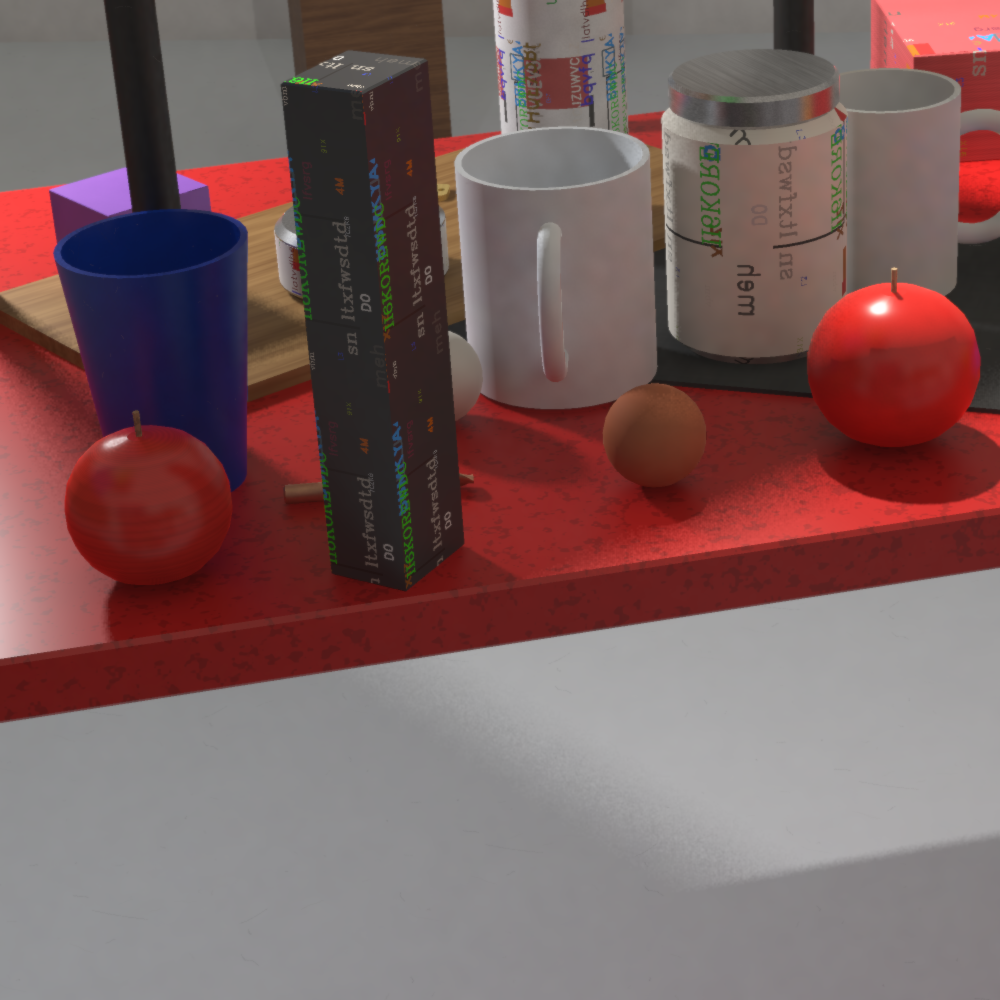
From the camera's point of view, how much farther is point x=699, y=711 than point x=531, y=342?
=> 107.1 cm
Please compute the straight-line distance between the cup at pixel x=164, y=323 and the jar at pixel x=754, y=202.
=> 27.1 cm
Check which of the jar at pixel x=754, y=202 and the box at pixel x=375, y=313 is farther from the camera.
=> the jar
